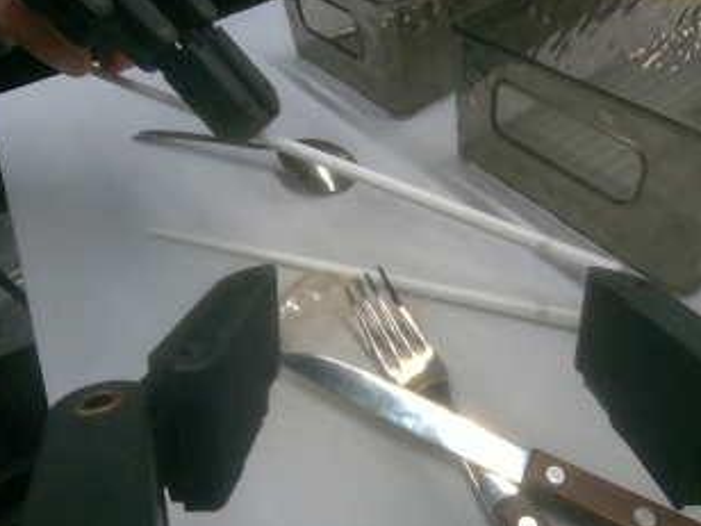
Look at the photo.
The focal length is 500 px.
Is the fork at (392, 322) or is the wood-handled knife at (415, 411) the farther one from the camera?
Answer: fork
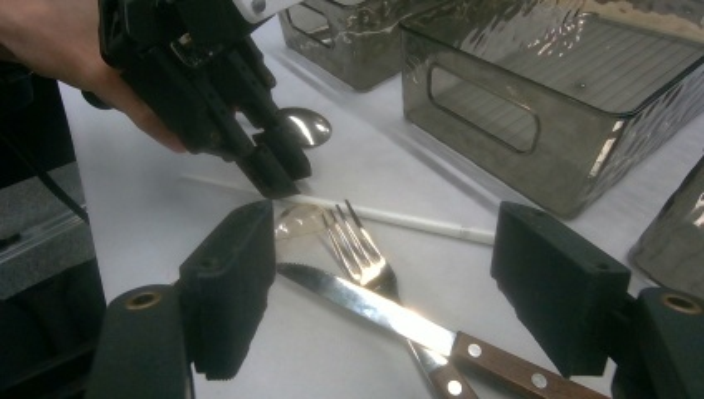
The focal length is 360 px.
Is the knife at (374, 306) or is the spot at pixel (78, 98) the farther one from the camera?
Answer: spot at pixel (78, 98)
